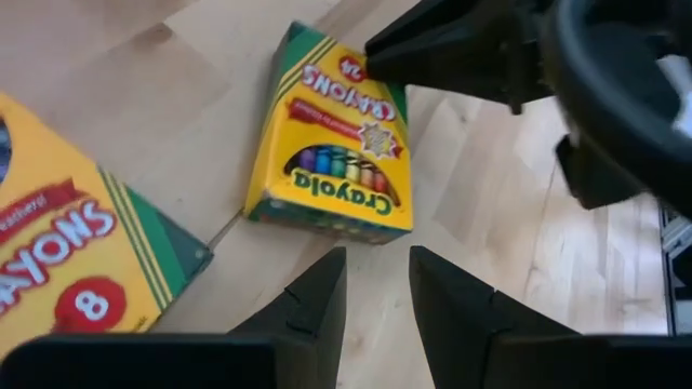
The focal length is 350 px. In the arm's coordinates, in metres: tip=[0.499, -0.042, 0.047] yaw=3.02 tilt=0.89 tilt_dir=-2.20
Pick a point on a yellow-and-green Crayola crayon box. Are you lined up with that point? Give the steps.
Yellow-and-green Crayola crayon box: at (330, 183)
Where the gripper would land if it went straight down: (304, 284)
Gap right in the picture ~ -0.002 m
Gap up in the picture ~ 0.038 m
Picture right, in the arm's axes = (cos(yaw), sin(yaw)) = (cos(3.02), sin(3.02)) = (-0.993, 0.121)
Picture up, in the arm's axes = (-sin(yaw), cos(yaw)) = (-0.121, -0.993)
Move = gap right * picture right + gap up * picture up = -0.002 * (-0.993, 0.121) + 0.038 * (-0.121, -0.993) = (-0.003, -0.038) m
Goal = tip + move = (0.499, -0.042) + (-0.003, -0.038) = (0.496, -0.080) m
Length of the move = sqrt((-0.003)**2 + (-0.038)**2) = 0.038 m
Lined up (within 0.02 m)? 0.038 >= 0.02, so no
